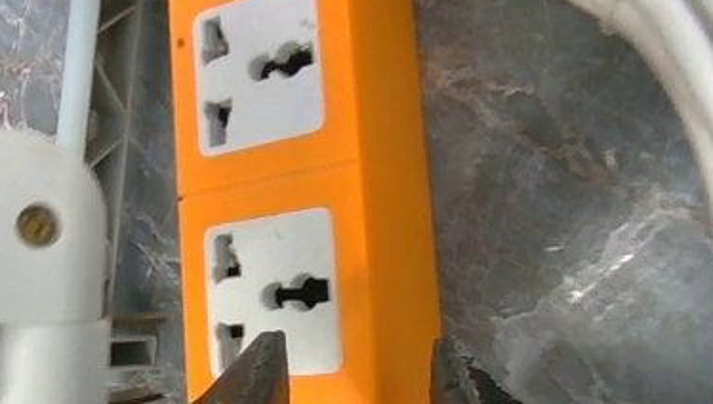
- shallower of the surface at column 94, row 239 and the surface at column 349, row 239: the surface at column 94, row 239
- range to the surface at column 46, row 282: 11 cm
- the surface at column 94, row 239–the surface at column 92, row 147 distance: 11 cm
